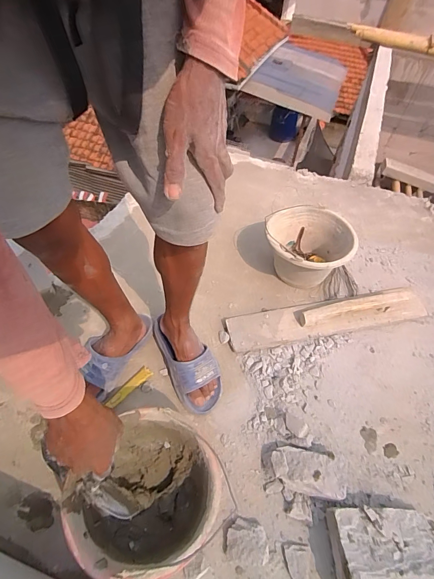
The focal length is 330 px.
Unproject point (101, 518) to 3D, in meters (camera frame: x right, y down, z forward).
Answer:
(-0.200, 0.395, 0.576)

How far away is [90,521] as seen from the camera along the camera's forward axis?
557mm

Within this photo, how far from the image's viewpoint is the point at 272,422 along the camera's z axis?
77.1 cm

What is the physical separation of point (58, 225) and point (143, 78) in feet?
0.757

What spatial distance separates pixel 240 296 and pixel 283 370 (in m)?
0.258

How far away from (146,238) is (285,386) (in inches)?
25.65

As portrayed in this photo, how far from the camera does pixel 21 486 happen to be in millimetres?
664

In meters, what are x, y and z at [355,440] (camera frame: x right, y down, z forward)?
(0.317, 0.346, 0.766)

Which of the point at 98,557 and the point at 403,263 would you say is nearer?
the point at 98,557

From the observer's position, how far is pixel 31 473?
67.2 cm

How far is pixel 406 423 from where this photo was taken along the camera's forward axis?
798 millimetres

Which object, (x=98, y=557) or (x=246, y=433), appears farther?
(x=246, y=433)

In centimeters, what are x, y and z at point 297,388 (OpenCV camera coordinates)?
(19.8, 24.5, 82.4)

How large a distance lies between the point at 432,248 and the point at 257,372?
2.652 feet

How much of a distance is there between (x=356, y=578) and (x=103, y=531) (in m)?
0.428

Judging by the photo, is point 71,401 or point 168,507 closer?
point 71,401

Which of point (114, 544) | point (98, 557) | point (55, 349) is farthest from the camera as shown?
point (114, 544)

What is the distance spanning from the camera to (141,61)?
36.1 centimetres

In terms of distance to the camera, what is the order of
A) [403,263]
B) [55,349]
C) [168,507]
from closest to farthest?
[55,349]
[168,507]
[403,263]

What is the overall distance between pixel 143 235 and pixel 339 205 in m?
0.758

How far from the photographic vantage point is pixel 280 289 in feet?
3.361

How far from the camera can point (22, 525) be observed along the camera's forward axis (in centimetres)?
62.1

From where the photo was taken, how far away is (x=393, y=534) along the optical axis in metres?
0.608
